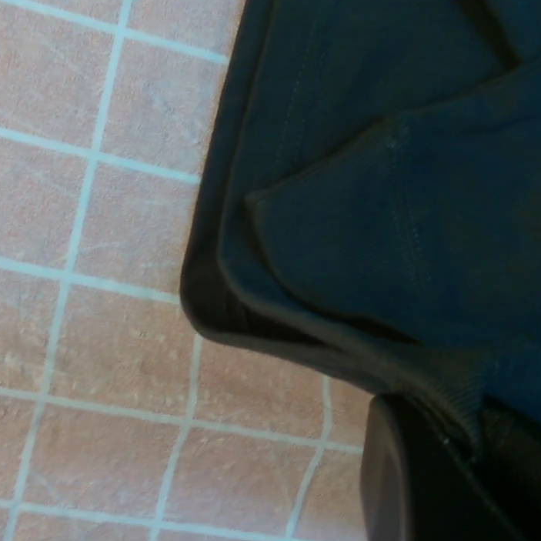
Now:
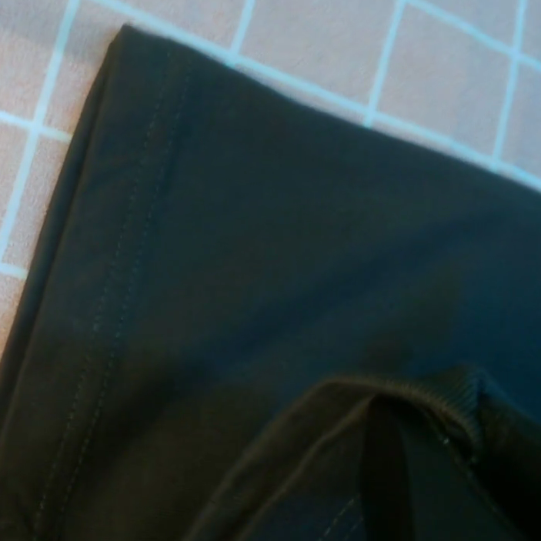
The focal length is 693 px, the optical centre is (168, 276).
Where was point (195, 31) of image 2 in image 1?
out of view
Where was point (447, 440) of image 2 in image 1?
on the gripper
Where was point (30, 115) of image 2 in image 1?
out of view
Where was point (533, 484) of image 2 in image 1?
on the gripper
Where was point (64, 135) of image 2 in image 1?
out of view
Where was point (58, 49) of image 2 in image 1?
out of view
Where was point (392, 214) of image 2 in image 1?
out of view
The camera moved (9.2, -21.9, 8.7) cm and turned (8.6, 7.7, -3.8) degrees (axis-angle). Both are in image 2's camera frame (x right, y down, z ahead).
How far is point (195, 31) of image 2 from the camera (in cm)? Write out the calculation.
Match in image 1: out of view, so can't triangulate
Estimated depth ≈ 21.3 cm
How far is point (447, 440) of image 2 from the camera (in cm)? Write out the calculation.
Match in image 1: it moves with the camera, so can't triangulate
Estimated depth ≈ 10.1 cm
